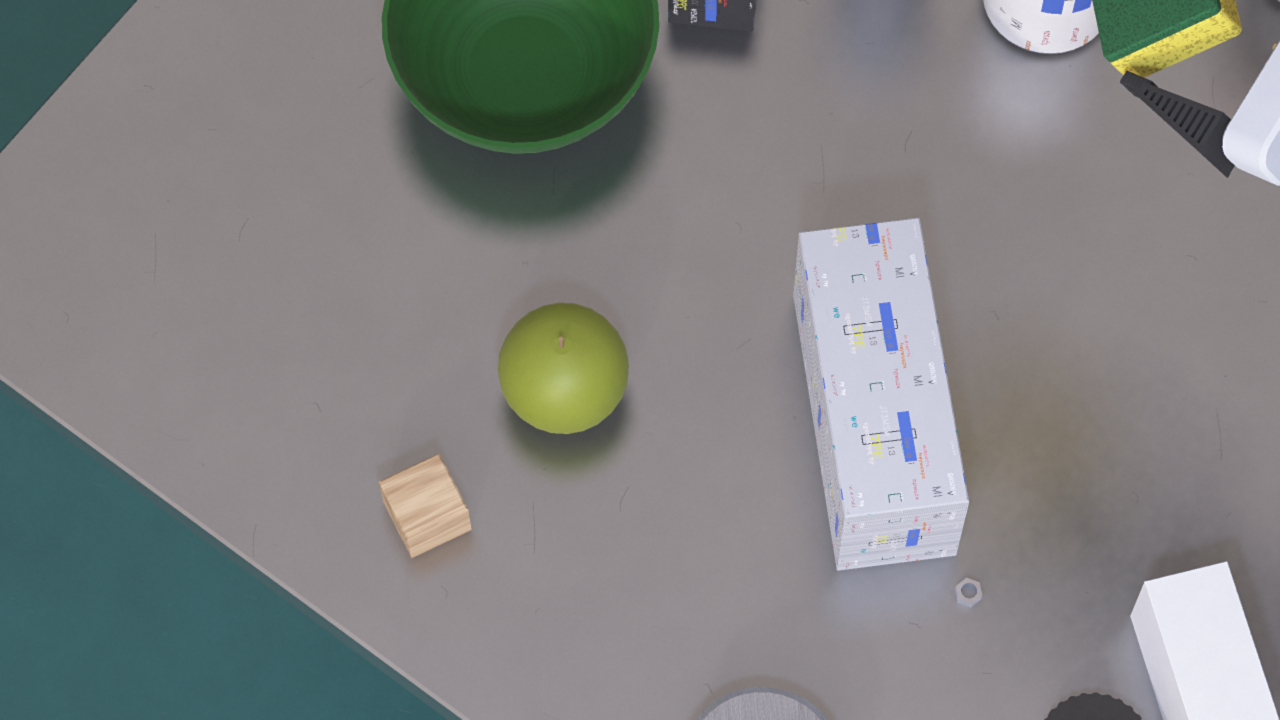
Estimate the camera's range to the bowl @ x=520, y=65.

about 6.5ft

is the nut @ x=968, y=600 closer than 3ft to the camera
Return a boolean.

false

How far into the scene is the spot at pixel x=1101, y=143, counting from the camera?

about 6.4ft

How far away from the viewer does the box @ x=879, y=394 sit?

about 5.9ft

